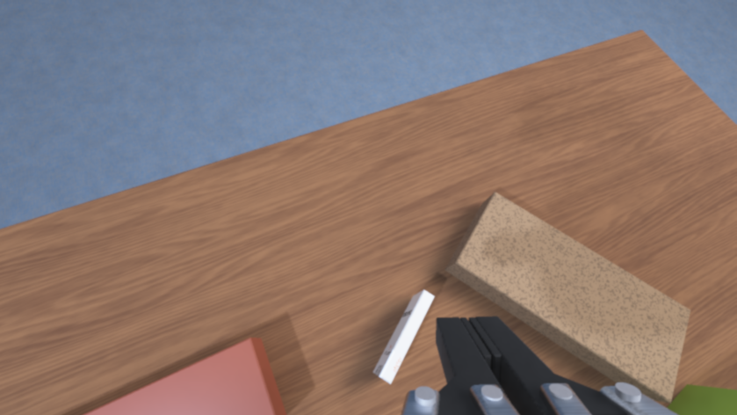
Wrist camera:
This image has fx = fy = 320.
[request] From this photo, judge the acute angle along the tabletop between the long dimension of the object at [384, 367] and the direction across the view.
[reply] About 59°
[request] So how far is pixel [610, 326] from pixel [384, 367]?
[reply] About 15.5 cm
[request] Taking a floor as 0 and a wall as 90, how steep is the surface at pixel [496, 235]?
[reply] About 0°
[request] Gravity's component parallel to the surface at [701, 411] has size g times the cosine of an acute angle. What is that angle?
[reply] About 0°
